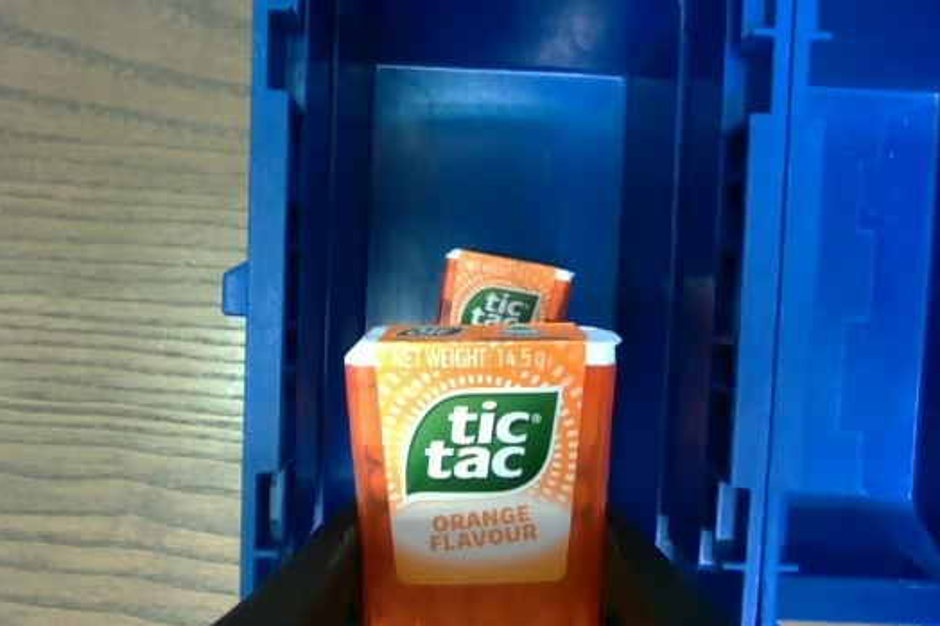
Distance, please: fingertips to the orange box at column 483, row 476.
2.2 cm

